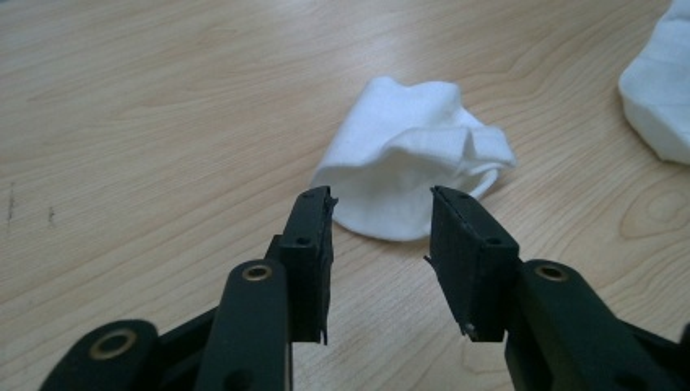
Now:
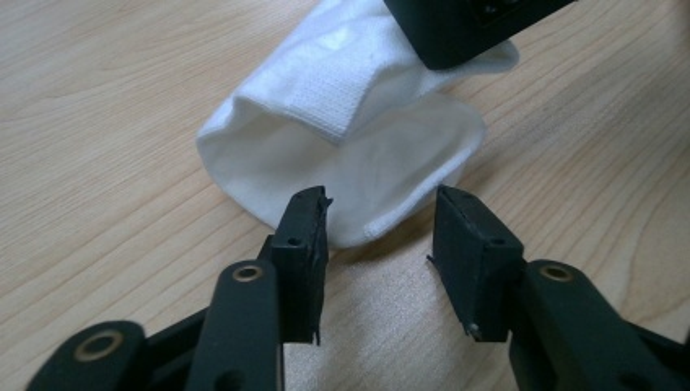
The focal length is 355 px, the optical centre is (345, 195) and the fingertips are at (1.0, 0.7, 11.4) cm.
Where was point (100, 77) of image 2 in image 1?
[184, 95]
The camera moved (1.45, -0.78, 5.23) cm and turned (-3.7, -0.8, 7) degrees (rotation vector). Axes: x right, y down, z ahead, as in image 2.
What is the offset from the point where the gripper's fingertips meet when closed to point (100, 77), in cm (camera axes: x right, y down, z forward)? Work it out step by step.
Same point in image 1: (184, 95)
Lens distortion: small
Corrected for the turn = (184, 95) rotated by (3.7, 0.8, -7) degrees = (174, 91)
Shift in x = 174 - 100 = 74 px
Pixels from centre = 174 - 345 = -171 px
Depth = (focal length * move right - pixels from centre * move ahead) / shift = (355 * 1.45 - (-171) * 5.23) / 74 = (514.75 - (-894.33)) / 74 = 1409.08 / 74 = 19.0 cm
Right of the camera: about -13.3 cm
Down from the camera: about -6.5 cm
Offset = (right, down, depth) - fingertips = (-13.3, -6.5, 19.0) - (1.0, 0.7, 11.4) = (-14.3, -7.2, 7.6) cm
If I closed now, would that point be between the fingertips? no
